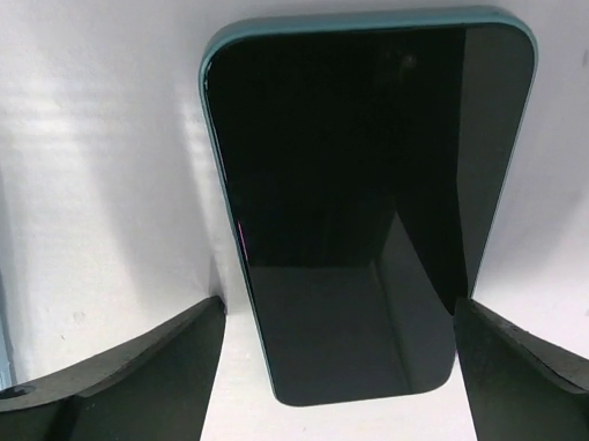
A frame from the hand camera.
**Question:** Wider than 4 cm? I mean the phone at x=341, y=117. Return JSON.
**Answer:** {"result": true}

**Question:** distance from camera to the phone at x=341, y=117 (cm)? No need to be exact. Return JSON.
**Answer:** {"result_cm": 10}

